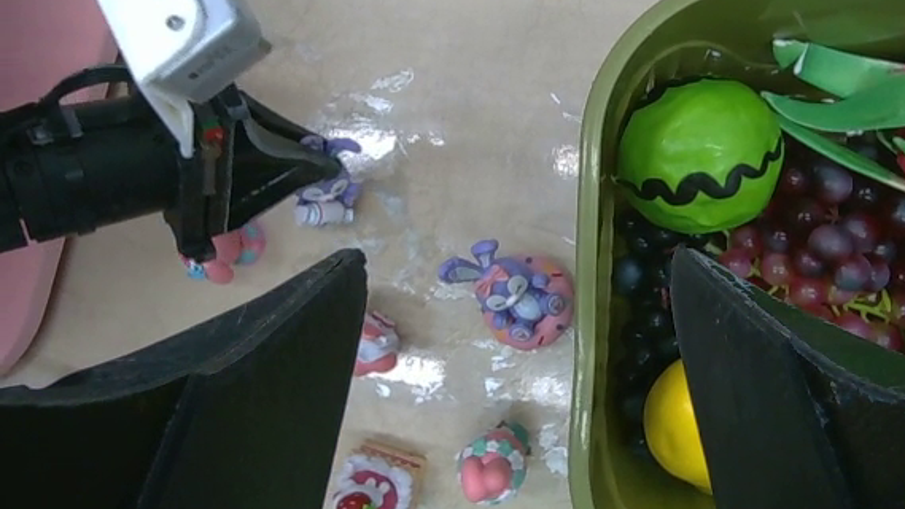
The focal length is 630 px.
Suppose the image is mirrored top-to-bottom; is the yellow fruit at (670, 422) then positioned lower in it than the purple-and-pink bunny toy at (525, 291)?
No

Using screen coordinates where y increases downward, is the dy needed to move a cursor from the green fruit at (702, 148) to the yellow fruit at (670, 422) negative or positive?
Positive

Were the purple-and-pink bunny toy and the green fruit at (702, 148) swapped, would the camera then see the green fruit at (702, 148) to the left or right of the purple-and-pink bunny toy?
Left

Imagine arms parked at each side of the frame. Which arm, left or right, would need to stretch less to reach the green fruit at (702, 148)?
Right

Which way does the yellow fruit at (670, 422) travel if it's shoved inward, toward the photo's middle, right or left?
Left

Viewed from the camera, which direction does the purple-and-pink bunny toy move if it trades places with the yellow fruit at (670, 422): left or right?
Right

